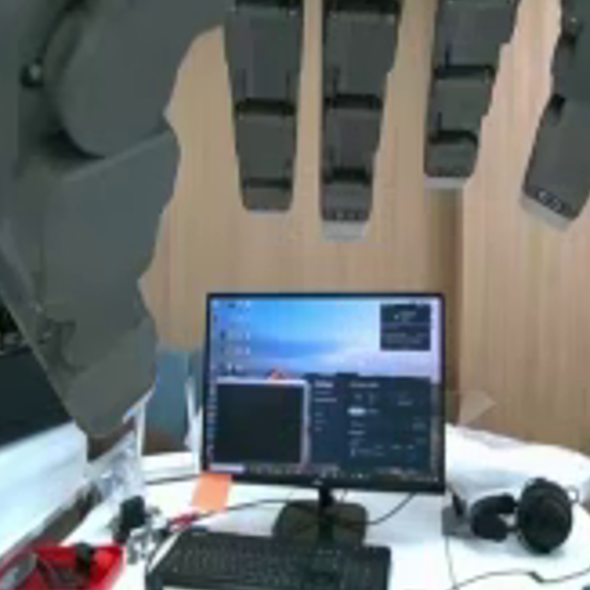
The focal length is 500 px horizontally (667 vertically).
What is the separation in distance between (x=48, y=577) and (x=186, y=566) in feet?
0.80

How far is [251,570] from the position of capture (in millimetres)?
928

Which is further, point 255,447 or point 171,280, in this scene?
point 171,280

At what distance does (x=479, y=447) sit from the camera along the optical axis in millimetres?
1112

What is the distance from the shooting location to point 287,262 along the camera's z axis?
2.84 meters

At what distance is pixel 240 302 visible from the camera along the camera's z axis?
1152 millimetres

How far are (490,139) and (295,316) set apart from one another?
1.73 metres

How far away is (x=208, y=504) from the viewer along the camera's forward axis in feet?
3.54

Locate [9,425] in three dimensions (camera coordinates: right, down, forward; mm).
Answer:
(-637, 221, 1167)

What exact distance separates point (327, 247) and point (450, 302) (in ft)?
2.36

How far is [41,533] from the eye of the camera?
1184 millimetres

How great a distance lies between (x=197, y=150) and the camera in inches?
113.42

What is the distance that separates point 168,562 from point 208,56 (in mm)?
2369

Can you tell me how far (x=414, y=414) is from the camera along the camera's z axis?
1.03 metres

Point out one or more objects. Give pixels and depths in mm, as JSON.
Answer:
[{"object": "monitor", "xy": [374, 320], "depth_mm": 1075}]

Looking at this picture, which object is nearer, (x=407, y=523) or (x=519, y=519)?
(x=519, y=519)

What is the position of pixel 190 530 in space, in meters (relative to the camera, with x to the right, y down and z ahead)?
(-0.222, 0.380, 1.081)

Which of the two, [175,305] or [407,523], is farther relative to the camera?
[175,305]
